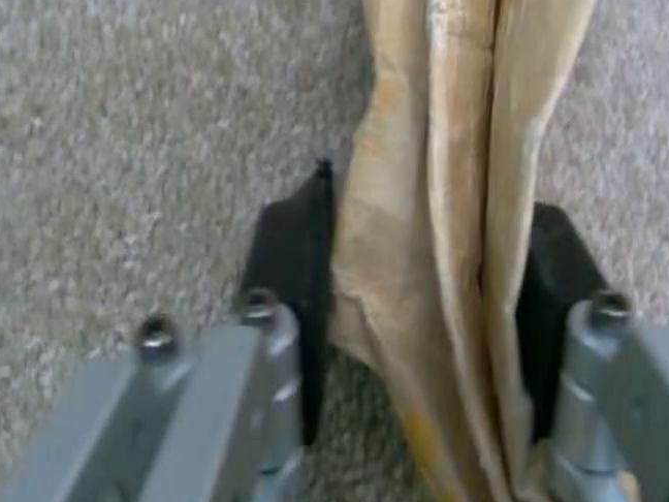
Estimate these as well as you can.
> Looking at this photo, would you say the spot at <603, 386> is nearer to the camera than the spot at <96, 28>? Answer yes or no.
yes
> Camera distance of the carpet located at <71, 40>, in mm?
It's roughly 117 millimetres from the lens.
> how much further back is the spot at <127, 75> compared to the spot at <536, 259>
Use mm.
24 millimetres.
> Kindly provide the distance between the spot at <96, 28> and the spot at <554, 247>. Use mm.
Just about 109 millimetres.
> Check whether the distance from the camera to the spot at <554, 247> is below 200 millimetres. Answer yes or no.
yes
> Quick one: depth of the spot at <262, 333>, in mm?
Maybe 80 millimetres.
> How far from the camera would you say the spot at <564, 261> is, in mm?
94 millimetres.
